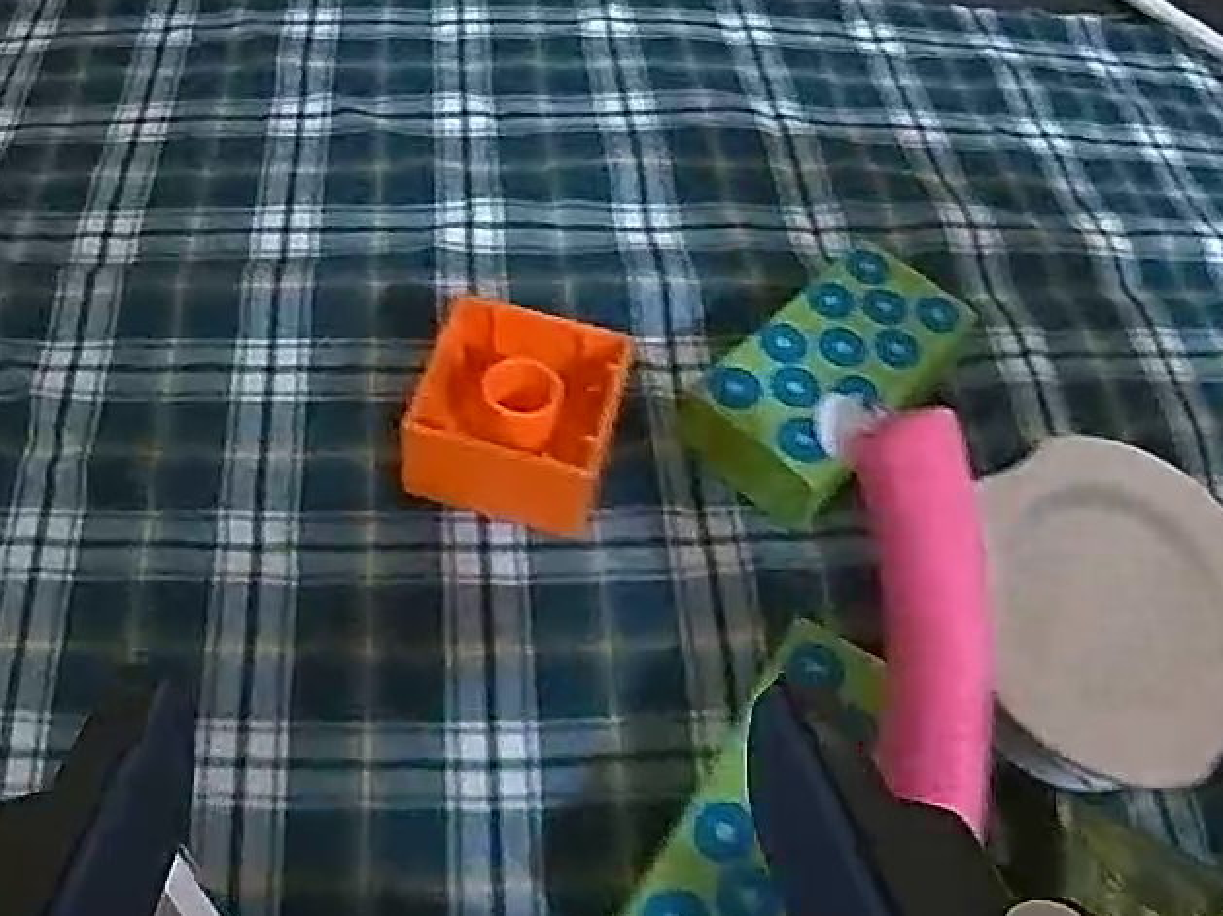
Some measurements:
<question>Which arrow key, right or left, moves a cursor on this image from the orange brick at (x=518, y=399) toward the dotted green block at (x=873, y=337)?</question>
<answer>Right</answer>
<question>Poking the orange brick at (x=518, y=399) so it drifts away from the dotted green block at (x=873, y=337): right or left side, as the camera sees it?</question>
<answer>Right</answer>
